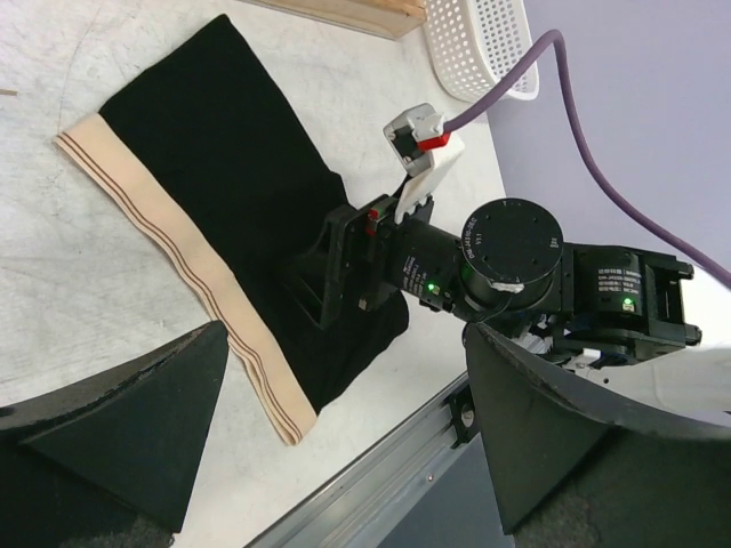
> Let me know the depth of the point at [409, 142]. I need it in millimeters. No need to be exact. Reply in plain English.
It's 298 millimetres away.
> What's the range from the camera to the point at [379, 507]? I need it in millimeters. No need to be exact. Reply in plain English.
456 millimetres.
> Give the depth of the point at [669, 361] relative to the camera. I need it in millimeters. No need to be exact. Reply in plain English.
I'd estimate 429 millimetres.
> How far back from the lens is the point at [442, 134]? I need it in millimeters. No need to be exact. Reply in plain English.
I'd say 289 millimetres.
